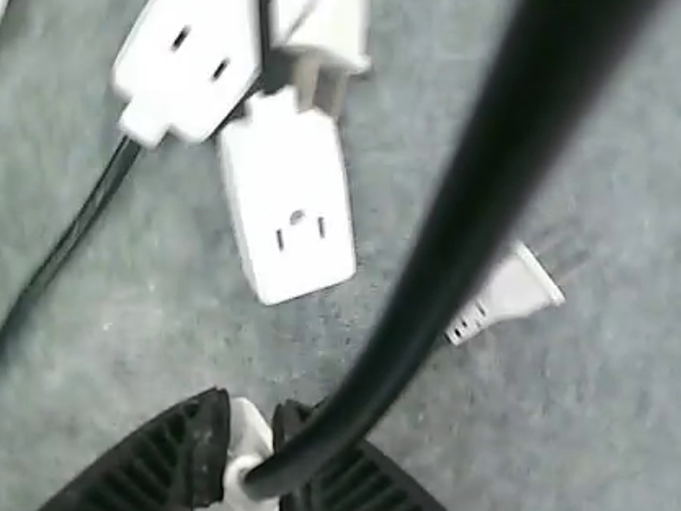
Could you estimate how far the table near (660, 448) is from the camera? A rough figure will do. 31 centimeters
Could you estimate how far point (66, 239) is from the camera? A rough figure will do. 20 centimeters
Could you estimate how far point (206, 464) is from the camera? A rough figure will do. 11 centimeters
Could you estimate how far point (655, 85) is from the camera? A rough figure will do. 25 centimeters
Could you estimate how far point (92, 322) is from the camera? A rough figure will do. 21 centimeters
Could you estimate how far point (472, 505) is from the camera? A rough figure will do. 28 centimeters
